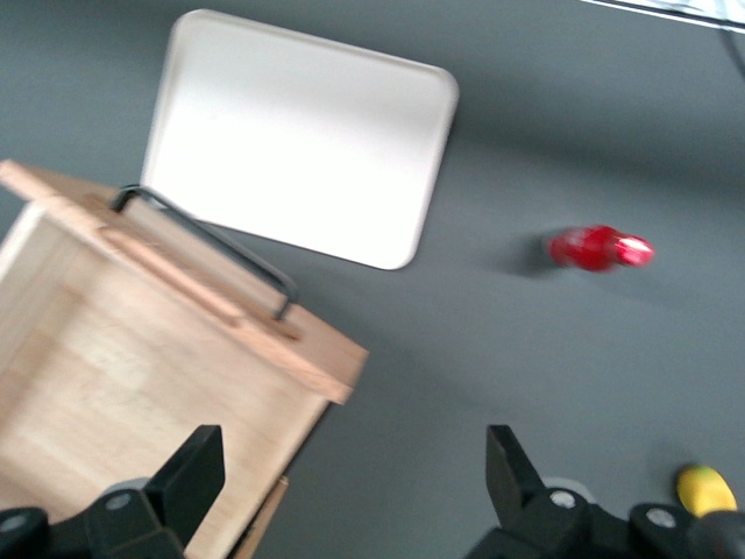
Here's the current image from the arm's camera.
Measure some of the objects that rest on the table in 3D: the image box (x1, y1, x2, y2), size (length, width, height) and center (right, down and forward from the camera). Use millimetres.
- red bottle: [547, 225, 654, 273]; [47, 46, 186]; [238, -36, 502] mm

